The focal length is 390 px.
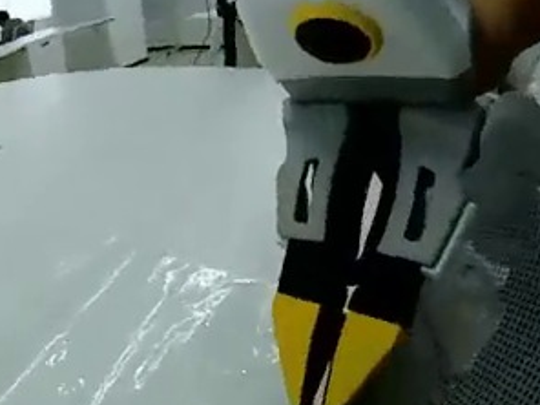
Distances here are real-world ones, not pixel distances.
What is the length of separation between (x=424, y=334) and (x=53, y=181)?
420 mm

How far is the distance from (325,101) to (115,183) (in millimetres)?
308

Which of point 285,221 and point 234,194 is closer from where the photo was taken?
point 285,221

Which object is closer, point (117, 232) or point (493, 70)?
point (493, 70)

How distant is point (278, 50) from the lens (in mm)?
128

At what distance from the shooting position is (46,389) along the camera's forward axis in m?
0.19

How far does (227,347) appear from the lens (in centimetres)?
22.6

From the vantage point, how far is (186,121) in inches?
21.58

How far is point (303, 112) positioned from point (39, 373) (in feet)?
0.73

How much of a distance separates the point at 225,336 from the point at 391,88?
0.583 feet

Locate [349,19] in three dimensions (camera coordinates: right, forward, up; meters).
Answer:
(0.023, 0.100, 0.053)

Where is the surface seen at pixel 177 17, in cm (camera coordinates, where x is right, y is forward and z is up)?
(-110.7, 454.4, 246.9)

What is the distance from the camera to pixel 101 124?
0.56m

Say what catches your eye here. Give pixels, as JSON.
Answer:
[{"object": "clear resealable bag", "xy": [134, 332]}]

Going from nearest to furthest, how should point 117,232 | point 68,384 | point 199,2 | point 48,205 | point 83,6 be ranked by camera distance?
1. point 68,384
2. point 117,232
3. point 48,205
4. point 83,6
5. point 199,2

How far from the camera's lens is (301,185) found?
16.1 cm

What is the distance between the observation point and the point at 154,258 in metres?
0.30

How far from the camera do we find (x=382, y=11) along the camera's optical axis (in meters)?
0.10
